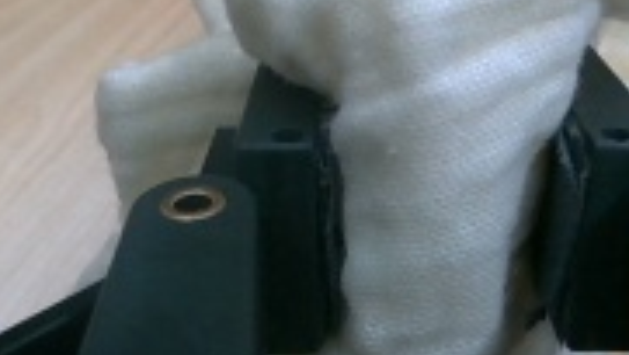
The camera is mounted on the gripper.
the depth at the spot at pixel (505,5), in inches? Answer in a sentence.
Relative to the camera, the spot at pixel (505,5) sits at a depth of 3.1 in.
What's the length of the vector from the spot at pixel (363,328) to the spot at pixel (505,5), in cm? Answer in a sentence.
Measured point to point, the spot at pixel (363,328) and the spot at pixel (505,5) are 4.0 cm apart.
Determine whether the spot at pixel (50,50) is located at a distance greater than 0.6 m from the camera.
no
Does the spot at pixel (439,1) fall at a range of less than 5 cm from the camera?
no
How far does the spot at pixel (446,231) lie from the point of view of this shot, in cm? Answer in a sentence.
The spot at pixel (446,231) sits 8.5 cm from the camera.
